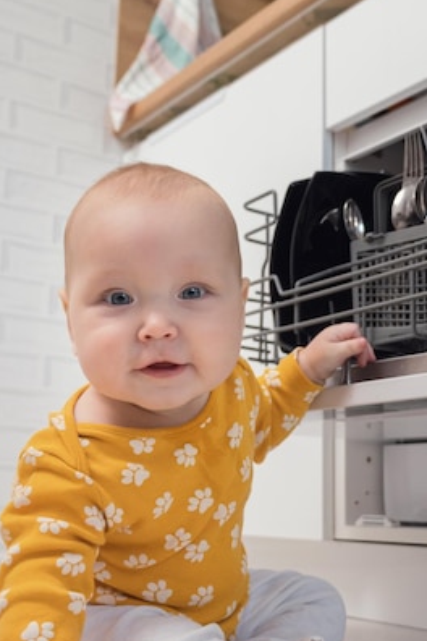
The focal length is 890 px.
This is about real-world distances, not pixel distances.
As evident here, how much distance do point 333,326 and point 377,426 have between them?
0.33m

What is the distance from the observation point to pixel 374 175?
108 cm

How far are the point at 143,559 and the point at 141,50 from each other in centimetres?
150

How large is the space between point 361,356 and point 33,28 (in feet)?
4.40

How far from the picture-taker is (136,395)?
0.72 m

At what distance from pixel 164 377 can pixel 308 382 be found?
24 cm

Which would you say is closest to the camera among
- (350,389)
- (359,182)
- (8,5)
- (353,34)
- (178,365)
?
(178,365)

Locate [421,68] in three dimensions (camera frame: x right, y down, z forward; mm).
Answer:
(268, -324, 1147)

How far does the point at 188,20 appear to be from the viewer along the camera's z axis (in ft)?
6.51

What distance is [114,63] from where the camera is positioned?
2.04 m

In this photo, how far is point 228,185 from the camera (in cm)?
157

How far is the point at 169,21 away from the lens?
6.57 feet

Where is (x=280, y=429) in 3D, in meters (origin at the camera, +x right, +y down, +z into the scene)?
(0.07, 0.11, 0.93)

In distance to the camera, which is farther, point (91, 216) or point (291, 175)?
point (291, 175)

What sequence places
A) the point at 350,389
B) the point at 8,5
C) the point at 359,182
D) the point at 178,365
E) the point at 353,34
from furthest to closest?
the point at 8,5 > the point at 353,34 > the point at 359,182 > the point at 350,389 > the point at 178,365

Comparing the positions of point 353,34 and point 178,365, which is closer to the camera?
point 178,365

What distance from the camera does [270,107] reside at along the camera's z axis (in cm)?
148

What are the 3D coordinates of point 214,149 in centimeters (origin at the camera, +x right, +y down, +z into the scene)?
(0, -31, 163)

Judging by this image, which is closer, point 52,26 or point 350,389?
point 350,389

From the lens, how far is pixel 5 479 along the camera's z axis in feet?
5.82

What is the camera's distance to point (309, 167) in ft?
4.48

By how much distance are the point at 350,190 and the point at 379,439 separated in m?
0.38

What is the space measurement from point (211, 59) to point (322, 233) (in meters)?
0.72
